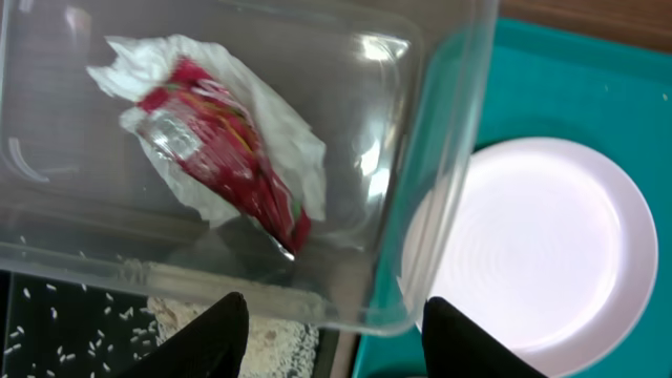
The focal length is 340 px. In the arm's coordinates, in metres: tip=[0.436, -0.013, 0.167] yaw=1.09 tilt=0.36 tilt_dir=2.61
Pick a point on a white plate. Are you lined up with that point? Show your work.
White plate: pixel (549, 266)
Where the gripper would land: (330, 212)
Offset right in the image ≈ 0.175 m
Offset up in the image ≈ -0.041 m
Image right, in the arm's axes = (cos(yaw), sin(yaw)) = (cos(1.09), sin(1.09)) = (0.462, 0.887)
Image up, in the arm's axes = (-sin(yaw), cos(yaw)) = (-0.887, 0.462)
Move = offset right × image right + offset up × image up = 0.175 × (0.462, 0.887) + (-0.041) × (-0.887, 0.462) = (0.117, 0.136) m
New position = tip + move = (0.436, -0.013) + (0.117, 0.136) = (0.553, 0.123) m
Length of the move = √(0.117² + 0.136²) = 0.179 m
Lined up (within 0.02 m)? 0.179 ≥ 0.02, so no
